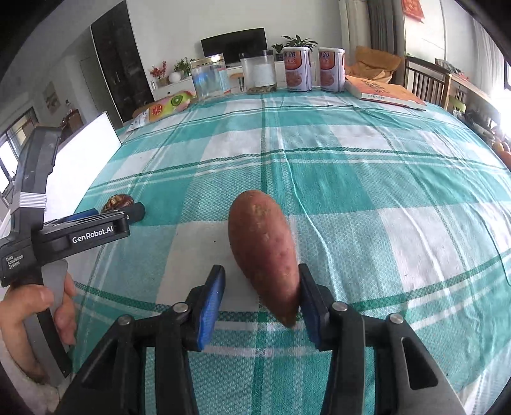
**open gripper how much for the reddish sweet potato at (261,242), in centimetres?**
Around 3.1 cm across.

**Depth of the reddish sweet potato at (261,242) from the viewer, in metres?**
I'd say 0.100 m.

